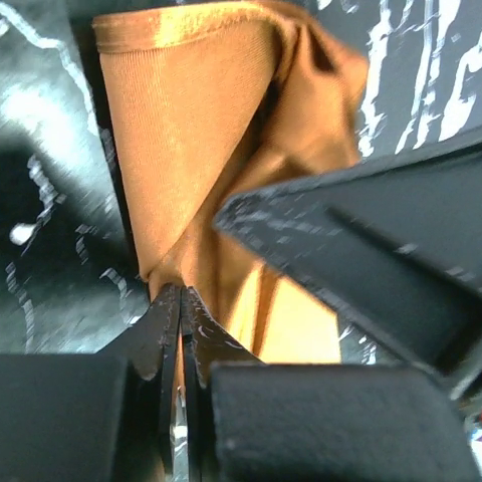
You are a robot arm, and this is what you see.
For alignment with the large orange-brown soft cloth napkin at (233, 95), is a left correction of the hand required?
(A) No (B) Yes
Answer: (A) No
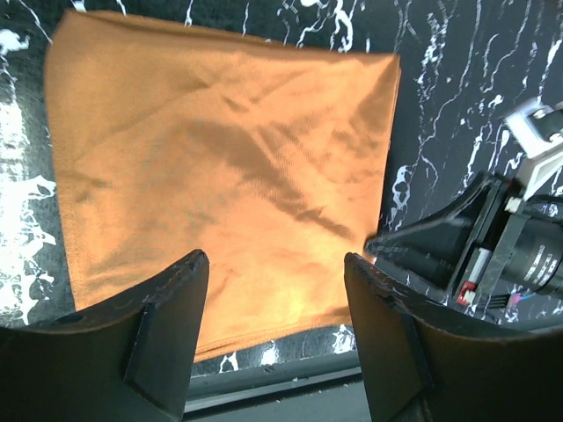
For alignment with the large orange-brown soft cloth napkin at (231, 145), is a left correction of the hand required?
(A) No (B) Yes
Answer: (B) Yes
